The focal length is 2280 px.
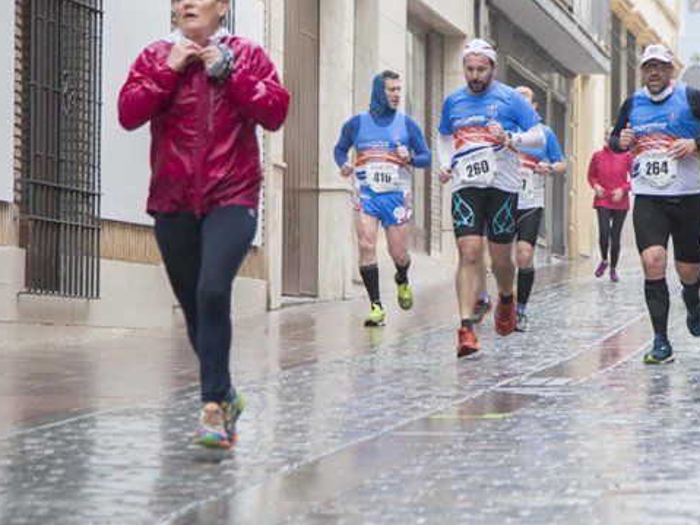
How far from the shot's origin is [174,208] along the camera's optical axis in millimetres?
8332

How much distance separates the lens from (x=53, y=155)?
14978mm

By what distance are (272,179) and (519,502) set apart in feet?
41.6

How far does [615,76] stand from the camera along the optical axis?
44191mm

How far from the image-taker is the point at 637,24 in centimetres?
4576

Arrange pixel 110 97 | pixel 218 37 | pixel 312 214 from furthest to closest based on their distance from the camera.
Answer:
1. pixel 312 214
2. pixel 110 97
3. pixel 218 37

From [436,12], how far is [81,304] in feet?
40.3

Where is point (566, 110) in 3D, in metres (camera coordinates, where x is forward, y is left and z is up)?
(38.66, -3.67, 2.58)

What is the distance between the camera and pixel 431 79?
2813 centimetres

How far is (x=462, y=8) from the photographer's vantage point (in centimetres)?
2847

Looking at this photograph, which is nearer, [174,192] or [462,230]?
[174,192]

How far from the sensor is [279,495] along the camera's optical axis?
7152mm

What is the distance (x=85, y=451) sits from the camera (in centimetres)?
842

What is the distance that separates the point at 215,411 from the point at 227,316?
1.13 ft

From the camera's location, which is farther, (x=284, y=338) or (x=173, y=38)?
(x=284, y=338)

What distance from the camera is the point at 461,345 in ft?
42.7

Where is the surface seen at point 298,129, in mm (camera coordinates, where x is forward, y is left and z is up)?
(21565, 482, 1253)

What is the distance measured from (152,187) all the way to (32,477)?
4.18 ft

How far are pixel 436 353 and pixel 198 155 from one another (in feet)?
18.2

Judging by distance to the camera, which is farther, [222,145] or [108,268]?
[108,268]

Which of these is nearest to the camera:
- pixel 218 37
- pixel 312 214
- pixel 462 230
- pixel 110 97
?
pixel 218 37

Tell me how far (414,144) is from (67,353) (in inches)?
149

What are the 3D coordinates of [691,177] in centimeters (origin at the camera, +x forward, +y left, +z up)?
(1334, -201, 50)
